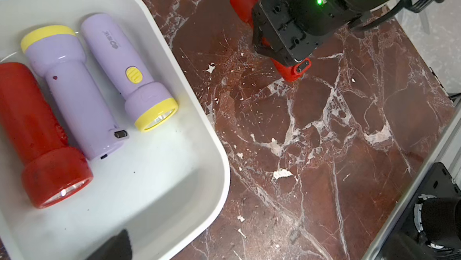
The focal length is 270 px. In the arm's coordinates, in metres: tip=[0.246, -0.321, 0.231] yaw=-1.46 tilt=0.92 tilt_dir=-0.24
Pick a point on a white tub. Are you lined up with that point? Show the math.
White tub: pixel (143, 190)
Where the gripper would land, going straight down: (175, 224)
Gap right in the picture ~ -0.033 m
Gap up in the picture ~ 0.030 m
Picture right, in the arm's axes = (cos(yaw), sin(yaw)) = (cos(-1.46), sin(-1.46)) = (0.111, -0.994)
Picture up, in the arm's axes = (-sin(yaw), cos(yaw)) = (0.994, 0.111)
Move = gap right * picture right + gap up * picture up = -0.033 * (0.111, -0.994) + 0.030 * (0.994, 0.111) = (0.026, 0.036) m
New position = tip + move = (0.246, -0.321) + (0.026, 0.036) = (0.272, -0.285) m
Length of the move = sqrt(0.026**2 + 0.036**2) = 0.044 m
Lined up (within 0.02 m)? 0.044 >= 0.02, so no
